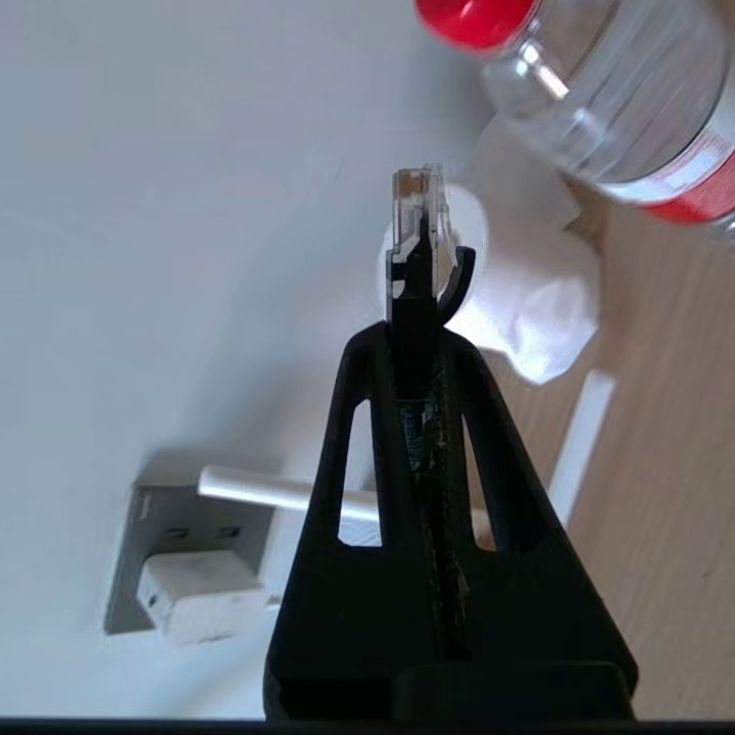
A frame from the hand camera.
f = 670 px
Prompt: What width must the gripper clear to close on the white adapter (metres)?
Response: approximately 0.052 meters

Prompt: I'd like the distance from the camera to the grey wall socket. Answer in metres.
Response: approximately 0.384 meters

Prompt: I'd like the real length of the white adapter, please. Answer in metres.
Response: approximately 0.075 meters

